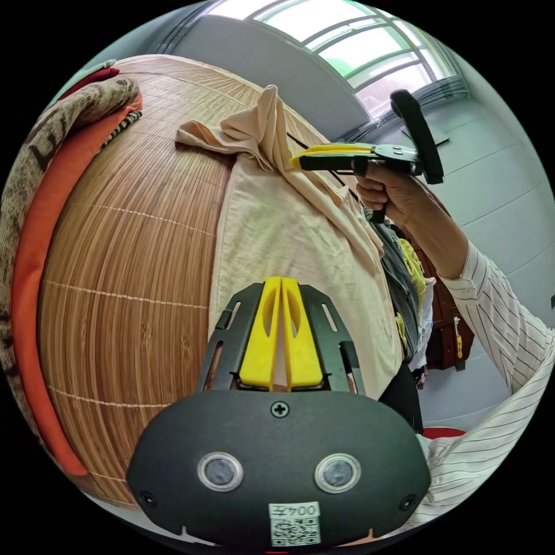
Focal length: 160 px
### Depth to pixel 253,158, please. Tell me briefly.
Maybe 234 millimeters.

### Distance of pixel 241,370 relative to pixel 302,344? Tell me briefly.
31 millimeters or so.

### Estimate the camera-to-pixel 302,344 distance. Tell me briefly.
76 millimeters, roughly.

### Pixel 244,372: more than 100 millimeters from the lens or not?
no

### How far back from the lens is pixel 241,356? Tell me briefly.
The depth is 69 millimeters.

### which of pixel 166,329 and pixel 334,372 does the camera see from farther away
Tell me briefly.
I'd go with pixel 166,329.

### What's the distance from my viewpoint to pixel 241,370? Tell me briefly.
Somewhere near 63 millimeters.

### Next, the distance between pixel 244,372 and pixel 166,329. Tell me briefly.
roughly 81 millimeters

